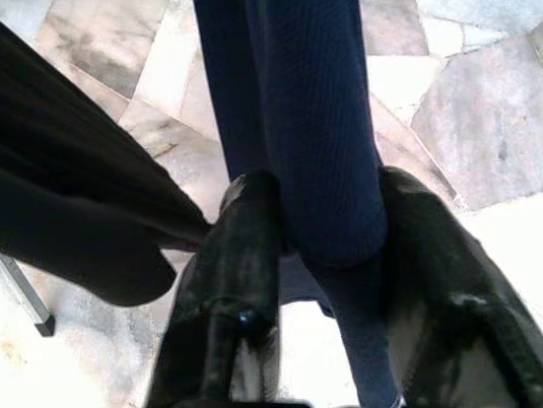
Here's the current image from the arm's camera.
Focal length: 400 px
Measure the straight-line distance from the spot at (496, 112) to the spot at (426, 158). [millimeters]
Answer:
173
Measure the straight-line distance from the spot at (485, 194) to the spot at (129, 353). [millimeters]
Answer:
702
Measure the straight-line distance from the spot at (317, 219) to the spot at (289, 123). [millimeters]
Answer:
16
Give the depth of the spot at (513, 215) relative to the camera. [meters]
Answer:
0.732
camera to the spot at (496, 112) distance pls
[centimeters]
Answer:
79.7
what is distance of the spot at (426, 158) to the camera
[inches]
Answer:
30.7
